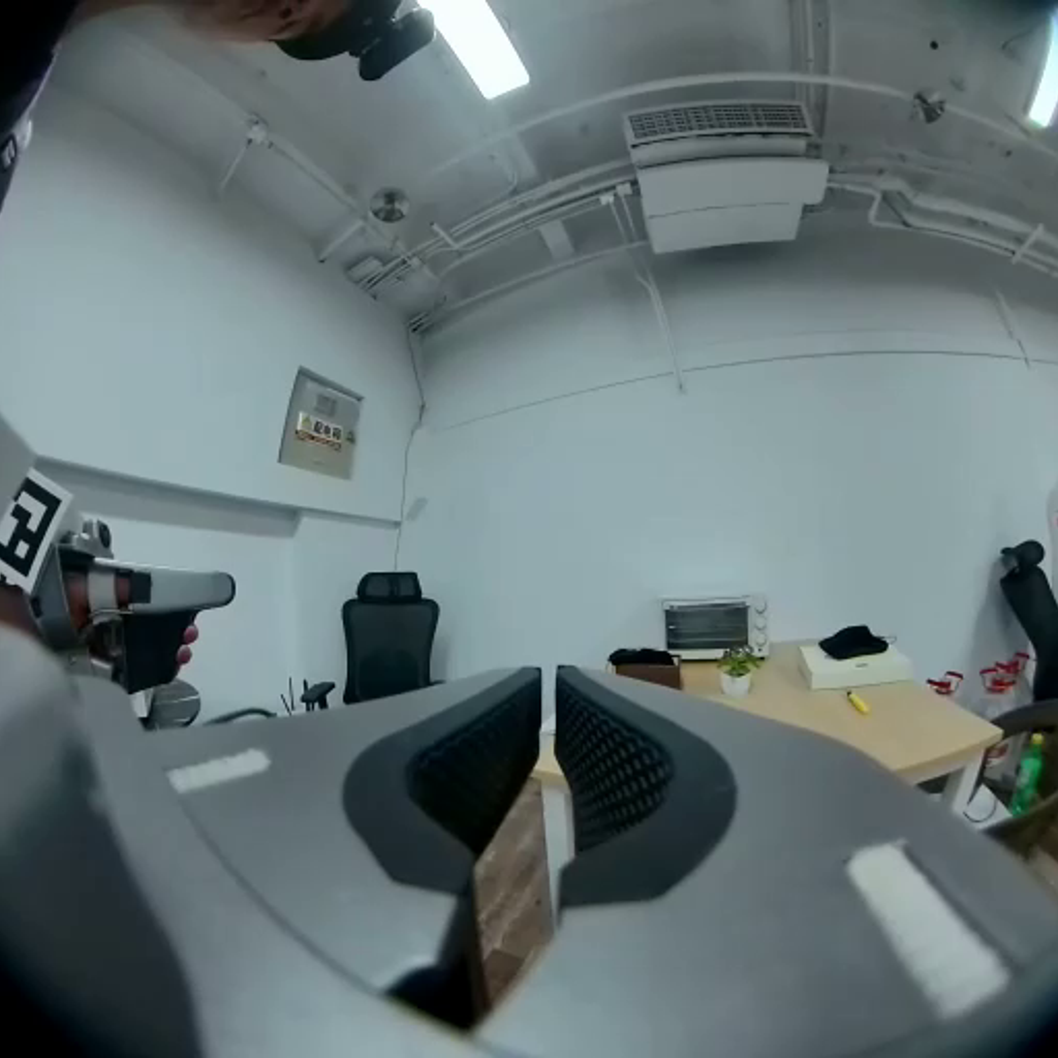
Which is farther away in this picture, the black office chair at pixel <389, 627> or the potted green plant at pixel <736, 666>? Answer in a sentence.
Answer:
Of the black office chair at pixel <389, 627> and the potted green plant at pixel <736, 666>, the more distant from the viewpoint is the black office chair.
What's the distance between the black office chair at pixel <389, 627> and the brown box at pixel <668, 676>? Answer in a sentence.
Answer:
From the black office chair at pixel <389, 627> to the brown box at pixel <668, 676> it is 134 centimetres.
